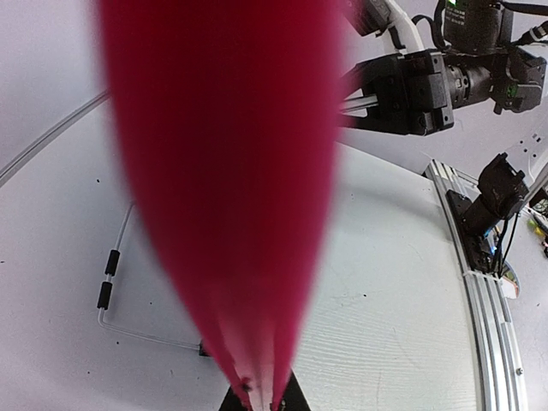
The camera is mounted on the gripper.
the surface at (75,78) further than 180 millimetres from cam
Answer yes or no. Yes.
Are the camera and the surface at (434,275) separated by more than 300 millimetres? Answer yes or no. Yes.
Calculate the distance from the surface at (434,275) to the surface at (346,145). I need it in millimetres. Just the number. 268
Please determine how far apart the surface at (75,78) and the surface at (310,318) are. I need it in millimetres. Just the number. 547
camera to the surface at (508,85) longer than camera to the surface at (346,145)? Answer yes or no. No.
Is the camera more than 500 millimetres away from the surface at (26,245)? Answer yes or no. No.
